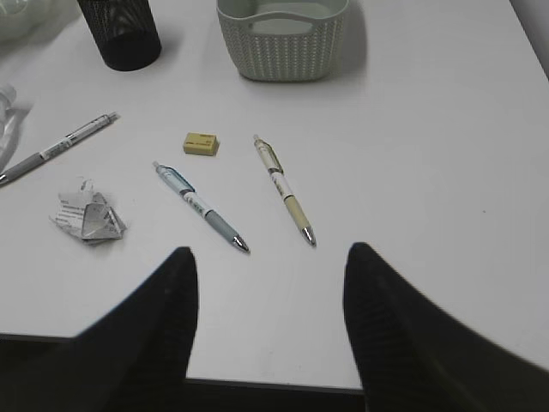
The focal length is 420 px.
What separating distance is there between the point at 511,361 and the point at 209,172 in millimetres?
381

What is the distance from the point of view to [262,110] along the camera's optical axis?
485mm

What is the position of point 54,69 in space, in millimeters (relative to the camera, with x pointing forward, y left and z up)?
(549, 287, 157)

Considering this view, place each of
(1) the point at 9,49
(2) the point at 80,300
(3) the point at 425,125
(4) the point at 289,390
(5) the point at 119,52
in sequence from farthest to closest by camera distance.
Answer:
(1) the point at 9,49
(5) the point at 119,52
(3) the point at 425,125
(2) the point at 80,300
(4) the point at 289,390

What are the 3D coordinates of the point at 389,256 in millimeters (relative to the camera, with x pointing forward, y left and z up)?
(365, -97, -57)

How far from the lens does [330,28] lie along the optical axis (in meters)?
0.45

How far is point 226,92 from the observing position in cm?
50.7

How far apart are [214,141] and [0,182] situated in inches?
8.65

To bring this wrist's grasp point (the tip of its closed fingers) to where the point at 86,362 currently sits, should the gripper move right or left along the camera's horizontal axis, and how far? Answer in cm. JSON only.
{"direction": "left", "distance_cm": 2.9}

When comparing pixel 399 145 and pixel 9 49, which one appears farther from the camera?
pixel 9 49

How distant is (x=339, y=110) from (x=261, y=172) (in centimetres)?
12.5

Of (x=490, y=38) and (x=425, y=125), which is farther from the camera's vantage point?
(x=490, y=38)

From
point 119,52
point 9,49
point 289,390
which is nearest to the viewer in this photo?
point 289,390

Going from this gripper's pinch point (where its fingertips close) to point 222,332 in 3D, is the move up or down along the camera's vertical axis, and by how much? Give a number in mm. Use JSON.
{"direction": "down", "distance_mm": 86}

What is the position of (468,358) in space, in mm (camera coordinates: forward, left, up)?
(68, -31, -27)

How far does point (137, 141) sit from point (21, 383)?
0.43 m

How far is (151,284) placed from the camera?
95 millimetres

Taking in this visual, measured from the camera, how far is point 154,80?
1.728 ft

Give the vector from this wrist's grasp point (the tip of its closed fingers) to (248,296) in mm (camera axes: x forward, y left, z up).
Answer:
(227, 22, -62)

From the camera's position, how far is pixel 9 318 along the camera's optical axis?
34.8 centimetres

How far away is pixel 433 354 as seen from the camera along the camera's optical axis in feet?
0.23

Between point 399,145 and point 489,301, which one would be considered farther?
point 399,145

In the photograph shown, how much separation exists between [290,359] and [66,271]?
209 mm

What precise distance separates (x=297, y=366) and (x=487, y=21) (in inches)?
20.29

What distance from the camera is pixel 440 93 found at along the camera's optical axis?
1.601 ft

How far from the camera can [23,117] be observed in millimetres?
495

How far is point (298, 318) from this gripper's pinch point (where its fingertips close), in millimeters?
228
